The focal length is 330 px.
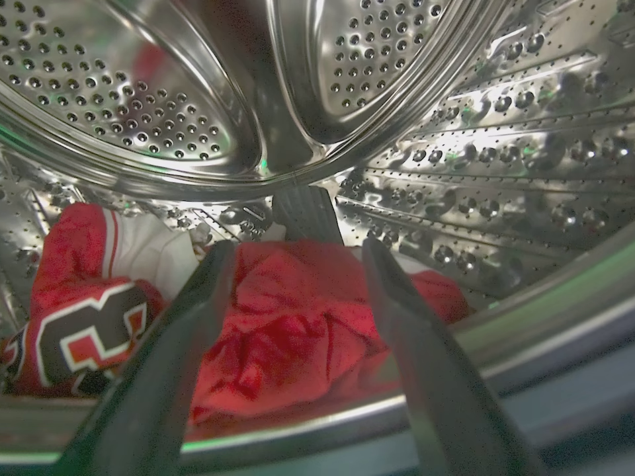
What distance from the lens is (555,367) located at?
0.352 ft

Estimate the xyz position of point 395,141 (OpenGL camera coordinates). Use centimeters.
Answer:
(8.4, 10.6, -35.5)

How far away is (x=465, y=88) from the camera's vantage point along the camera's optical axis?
31.0 centimetres

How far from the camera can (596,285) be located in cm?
11.0

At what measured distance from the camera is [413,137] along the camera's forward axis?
0.34m

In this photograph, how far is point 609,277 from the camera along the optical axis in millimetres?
108

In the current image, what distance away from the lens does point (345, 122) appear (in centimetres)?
36.0

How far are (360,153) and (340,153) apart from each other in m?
0.02

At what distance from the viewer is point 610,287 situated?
106mm

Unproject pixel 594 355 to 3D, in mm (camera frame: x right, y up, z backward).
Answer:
(86, -37, -102)

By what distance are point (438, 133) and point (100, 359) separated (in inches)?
12.83

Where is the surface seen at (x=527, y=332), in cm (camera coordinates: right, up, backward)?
(7.4, -3.3, -11.6)

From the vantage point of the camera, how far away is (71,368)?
132 millimetres

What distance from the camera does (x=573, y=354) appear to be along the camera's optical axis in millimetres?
105
